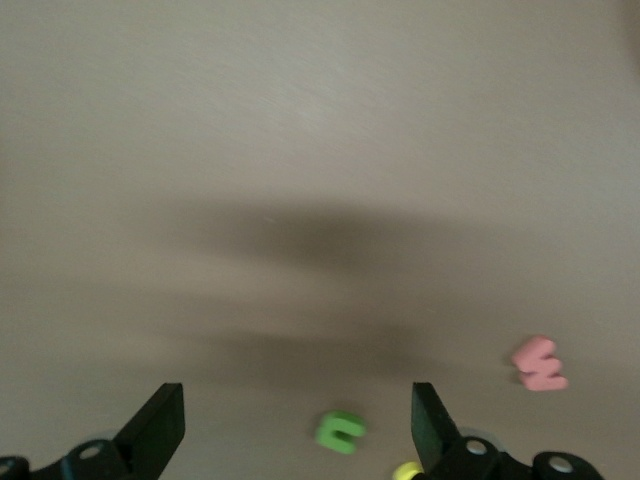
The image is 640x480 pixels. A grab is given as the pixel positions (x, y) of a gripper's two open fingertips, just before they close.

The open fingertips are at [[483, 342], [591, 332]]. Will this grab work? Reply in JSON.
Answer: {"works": false, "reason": "slips"}

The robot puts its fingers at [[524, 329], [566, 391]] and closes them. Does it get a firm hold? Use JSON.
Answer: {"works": true}

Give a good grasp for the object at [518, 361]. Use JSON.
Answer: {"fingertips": [[501, 379], [570, 350]]}

